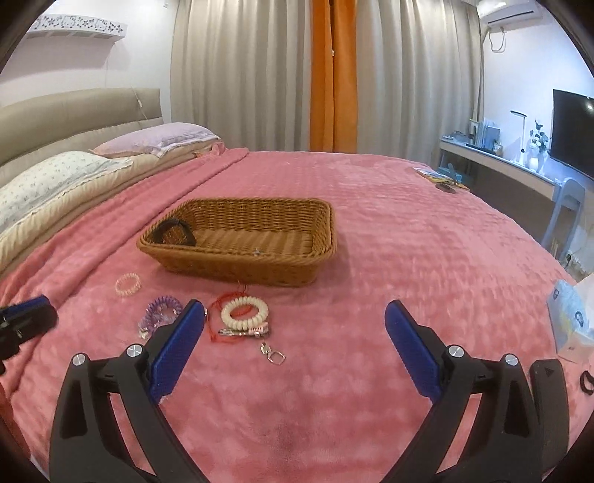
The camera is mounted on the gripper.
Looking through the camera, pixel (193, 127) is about 1132 millimeters away.
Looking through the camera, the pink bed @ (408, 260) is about 338 millimeters away.
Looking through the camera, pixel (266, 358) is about 200 millimeters away.
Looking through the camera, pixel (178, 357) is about 75 millimeters away.
